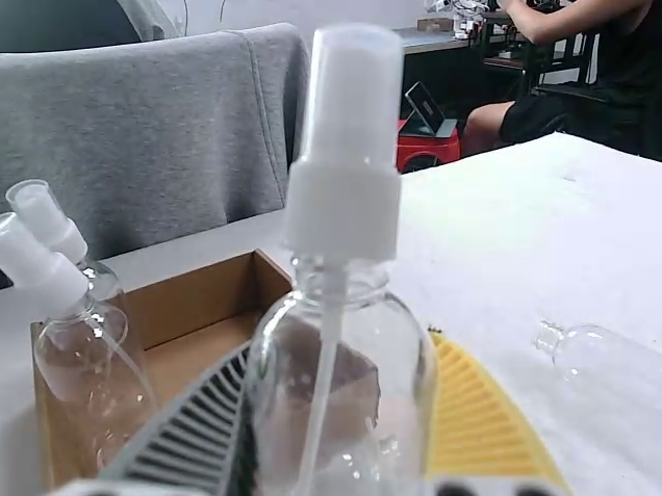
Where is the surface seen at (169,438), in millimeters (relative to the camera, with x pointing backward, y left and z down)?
(-117, 40, 47)

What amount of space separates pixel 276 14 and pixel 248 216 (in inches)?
85.14

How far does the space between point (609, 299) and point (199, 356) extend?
35.1cm

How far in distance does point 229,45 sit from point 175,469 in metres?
0.43

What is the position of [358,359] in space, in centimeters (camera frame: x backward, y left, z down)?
(-12.1, -0.7, 2.9)

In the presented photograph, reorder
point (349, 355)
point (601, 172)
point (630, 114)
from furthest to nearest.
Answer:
point (630, 114)
point (601, 172)
point (349, 355)

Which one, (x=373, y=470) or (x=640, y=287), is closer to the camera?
(x=373, y=470)

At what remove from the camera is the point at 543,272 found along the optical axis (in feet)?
1.49

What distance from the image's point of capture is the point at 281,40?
1.491 feet

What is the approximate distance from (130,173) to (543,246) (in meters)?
0.43

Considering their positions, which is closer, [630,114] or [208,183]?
[208,183]

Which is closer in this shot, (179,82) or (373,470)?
(373,470)

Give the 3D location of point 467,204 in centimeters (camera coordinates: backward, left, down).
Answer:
(-58.6, -17.1, -5.4)

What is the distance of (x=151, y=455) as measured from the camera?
111 mm

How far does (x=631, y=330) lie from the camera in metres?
0.38

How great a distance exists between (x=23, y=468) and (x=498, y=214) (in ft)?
1.65

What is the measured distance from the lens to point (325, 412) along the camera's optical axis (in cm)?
12.1

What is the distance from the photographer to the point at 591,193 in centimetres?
57.7

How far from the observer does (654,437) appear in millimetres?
289

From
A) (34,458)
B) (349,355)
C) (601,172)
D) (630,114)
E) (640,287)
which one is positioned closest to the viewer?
(349,355)

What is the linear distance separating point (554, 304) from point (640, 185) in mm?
282

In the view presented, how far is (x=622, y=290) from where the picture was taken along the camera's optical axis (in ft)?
1.37

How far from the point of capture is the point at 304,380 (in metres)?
0.12
